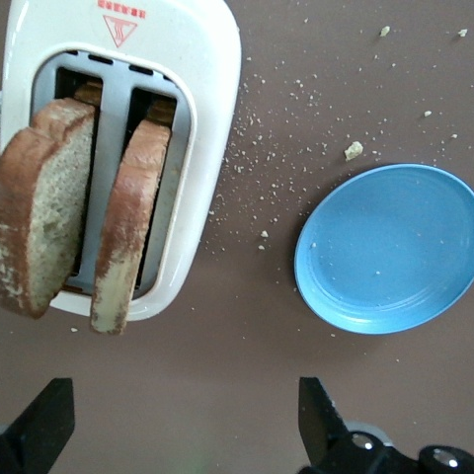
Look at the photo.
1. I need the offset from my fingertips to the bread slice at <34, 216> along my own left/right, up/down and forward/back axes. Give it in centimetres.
6.7 left, 7.2 up, 0.9 forward
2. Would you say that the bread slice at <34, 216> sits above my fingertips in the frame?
yes
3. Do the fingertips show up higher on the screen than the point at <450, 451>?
yes
